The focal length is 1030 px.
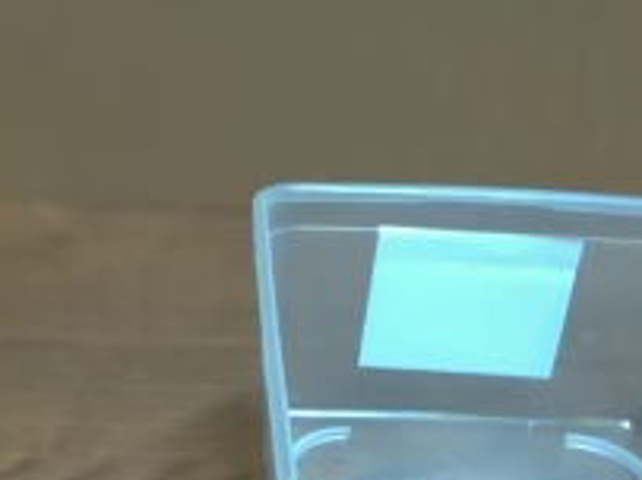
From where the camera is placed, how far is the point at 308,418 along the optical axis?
42.1 cm

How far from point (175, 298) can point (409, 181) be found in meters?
0.182

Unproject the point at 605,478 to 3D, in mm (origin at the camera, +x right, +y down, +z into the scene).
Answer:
(112, 95, 411)

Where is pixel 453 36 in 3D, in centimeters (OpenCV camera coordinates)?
(7.2, -11.2, 59.4)

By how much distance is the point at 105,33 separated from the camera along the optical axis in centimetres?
56.9

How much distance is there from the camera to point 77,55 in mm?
572

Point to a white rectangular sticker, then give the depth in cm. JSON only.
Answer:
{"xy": [472, 298], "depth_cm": 41.5}

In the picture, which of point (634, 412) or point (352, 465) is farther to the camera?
point (634, 412)

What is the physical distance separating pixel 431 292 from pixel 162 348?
5.25 inches

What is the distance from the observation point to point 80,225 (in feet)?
1.909

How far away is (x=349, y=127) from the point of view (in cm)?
61.0

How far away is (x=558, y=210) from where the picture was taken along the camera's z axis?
15.98 inches

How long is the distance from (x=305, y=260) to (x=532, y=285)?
0.092 m

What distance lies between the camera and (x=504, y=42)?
0.600 m

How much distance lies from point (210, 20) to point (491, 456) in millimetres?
291

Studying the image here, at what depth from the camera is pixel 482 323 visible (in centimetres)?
42.0
